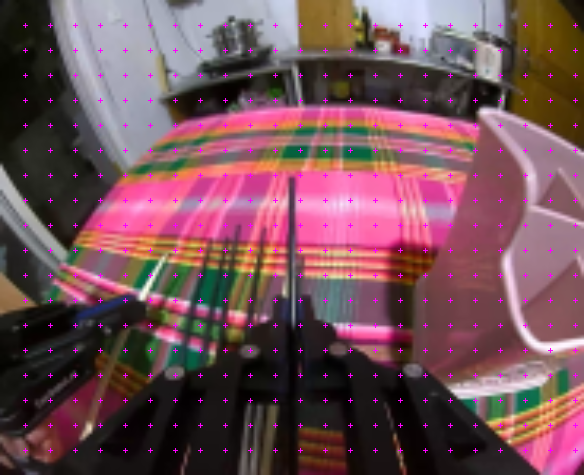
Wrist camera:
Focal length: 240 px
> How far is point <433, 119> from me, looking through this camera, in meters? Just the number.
0.365
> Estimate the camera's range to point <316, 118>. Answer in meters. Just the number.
0.383
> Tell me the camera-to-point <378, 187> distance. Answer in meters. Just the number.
0.244
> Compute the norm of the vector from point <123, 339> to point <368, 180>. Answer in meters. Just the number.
0.281
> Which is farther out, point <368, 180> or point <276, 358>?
point <368, 180>
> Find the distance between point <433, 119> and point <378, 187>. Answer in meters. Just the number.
0.278
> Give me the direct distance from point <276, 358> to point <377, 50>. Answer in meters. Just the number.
1.410
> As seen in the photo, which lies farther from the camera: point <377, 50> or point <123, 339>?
point <377, 50>
